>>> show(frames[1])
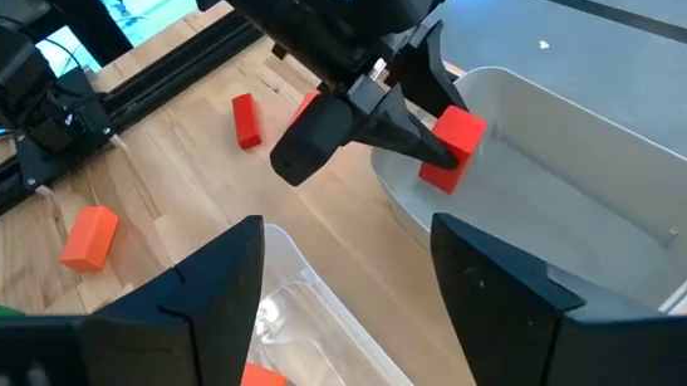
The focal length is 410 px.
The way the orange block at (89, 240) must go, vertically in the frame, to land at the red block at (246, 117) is up.
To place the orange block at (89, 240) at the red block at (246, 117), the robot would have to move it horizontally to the right in the image.
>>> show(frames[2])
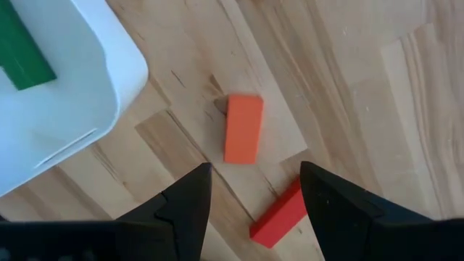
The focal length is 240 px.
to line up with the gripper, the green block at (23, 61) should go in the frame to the right.
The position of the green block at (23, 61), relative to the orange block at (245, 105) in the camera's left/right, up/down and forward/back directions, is 16 centimeters left, 3 centimeters up and 2 centimeters back.
